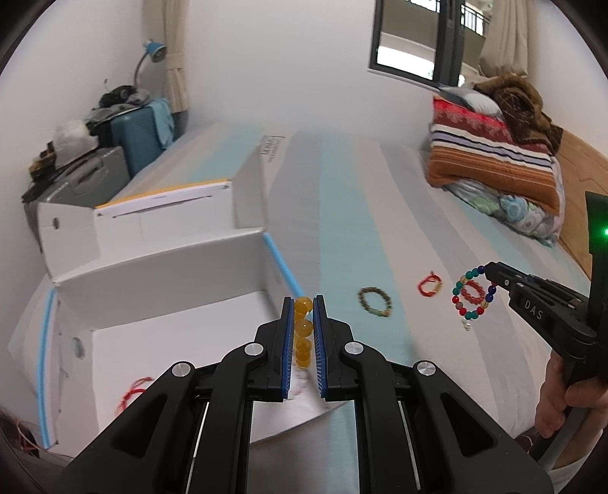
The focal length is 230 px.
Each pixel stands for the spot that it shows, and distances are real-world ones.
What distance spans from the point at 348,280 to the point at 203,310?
10.00 inches

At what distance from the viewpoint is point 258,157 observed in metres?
0.300

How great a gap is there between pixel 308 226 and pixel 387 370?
0.489 m

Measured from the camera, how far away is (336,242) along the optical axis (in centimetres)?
50.5

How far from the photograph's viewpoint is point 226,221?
19.84 inches

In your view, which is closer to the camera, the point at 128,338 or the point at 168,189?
the point at 128,338

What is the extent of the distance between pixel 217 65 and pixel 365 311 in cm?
129.4

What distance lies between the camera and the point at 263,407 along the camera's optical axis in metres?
0.238

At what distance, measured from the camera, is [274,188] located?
687mm

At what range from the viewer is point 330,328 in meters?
0.092

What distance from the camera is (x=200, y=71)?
0.879m

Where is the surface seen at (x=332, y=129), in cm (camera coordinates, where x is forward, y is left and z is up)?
(111.3, -15.7, 63.9)

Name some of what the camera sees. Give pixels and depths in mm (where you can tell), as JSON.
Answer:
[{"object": "brown bead bracelet", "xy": [375, 302]}, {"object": "yellow bead bracelet", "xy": [302, 330]}, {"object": "open white box", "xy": [160, 266], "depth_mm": 263}]

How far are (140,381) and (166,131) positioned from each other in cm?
113.3

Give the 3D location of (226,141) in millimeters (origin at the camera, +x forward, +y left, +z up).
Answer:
(946, 349, 497)

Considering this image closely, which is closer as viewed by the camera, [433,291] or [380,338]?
[380,338]

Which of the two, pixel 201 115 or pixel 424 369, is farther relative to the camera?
pixel 201 115

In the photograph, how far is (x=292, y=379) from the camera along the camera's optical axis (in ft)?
0.887
